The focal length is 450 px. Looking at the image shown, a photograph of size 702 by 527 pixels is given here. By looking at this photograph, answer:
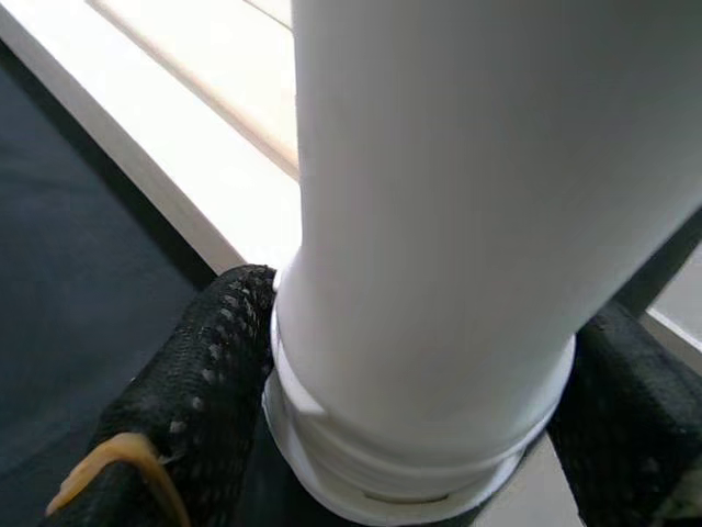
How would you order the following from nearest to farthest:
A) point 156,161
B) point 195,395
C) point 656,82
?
1. point 656,82
2. point 195,395
3. point 156,161

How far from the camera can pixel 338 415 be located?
64mm

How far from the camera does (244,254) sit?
11.0 centimetres

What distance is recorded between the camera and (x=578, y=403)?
0.07 m

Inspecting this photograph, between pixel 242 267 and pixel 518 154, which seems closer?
pixel 518 154

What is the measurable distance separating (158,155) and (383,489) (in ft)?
0.38

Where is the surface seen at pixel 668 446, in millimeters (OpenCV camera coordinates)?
(40, 24, 54)

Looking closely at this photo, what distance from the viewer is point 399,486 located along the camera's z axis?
68 mm

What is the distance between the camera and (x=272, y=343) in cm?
7.4

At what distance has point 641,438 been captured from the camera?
58mm

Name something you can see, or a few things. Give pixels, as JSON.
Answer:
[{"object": "white table leg", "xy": [460, 220]}]

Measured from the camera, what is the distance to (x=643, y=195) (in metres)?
0.04

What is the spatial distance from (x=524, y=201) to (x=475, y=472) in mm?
46

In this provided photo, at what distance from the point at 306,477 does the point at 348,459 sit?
0.01 m

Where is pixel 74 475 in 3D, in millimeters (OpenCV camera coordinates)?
(-32, 26, 51)

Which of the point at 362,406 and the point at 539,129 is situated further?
the point at 362,406

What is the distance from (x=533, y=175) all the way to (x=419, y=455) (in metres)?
0.04

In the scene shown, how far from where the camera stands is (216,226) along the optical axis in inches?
4.64
